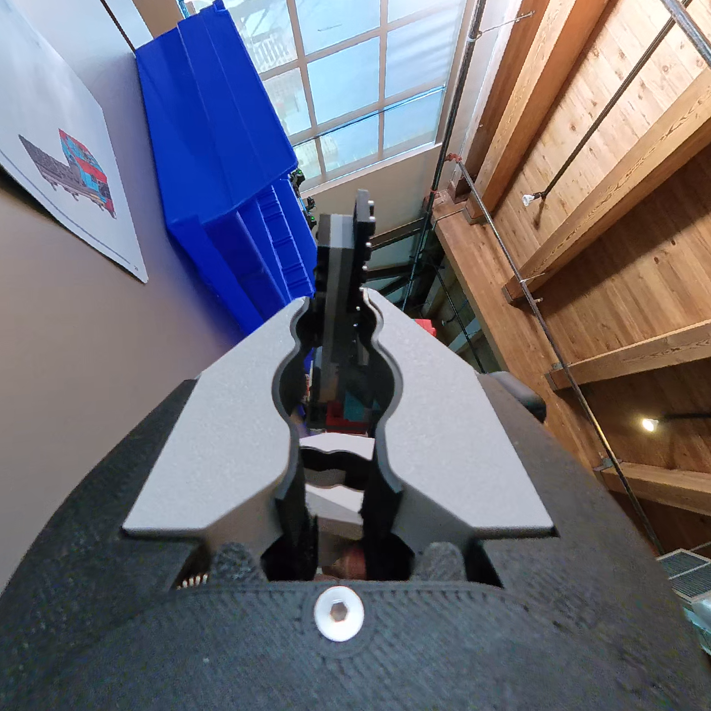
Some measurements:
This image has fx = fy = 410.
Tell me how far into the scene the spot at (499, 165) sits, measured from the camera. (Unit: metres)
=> The depth is 4.271 metres.
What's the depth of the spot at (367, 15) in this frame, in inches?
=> I'd estimate 114.5 inches.
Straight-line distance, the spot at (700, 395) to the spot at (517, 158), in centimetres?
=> Looks like 276.5 centimetres.
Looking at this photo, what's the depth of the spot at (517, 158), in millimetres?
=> That's 4292 millimetres.
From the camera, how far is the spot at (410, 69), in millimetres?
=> 3535 millimetres.
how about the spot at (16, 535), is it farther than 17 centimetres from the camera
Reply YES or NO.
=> NO.
